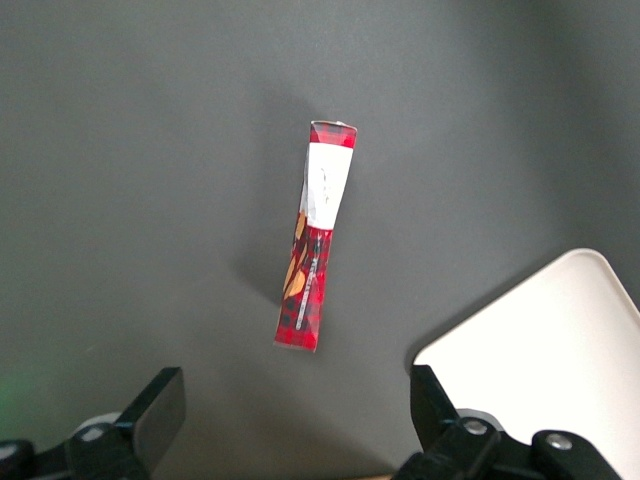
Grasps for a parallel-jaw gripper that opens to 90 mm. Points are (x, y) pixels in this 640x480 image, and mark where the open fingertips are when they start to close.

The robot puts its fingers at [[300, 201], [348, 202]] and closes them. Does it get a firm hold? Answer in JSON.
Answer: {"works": true}

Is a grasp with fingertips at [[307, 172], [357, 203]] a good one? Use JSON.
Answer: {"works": false, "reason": "off_balance"}

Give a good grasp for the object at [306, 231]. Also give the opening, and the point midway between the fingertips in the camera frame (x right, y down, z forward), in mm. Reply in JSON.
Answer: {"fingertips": [[290, 232], [341, 241]], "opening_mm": 50, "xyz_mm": [-7, -8, 373]}

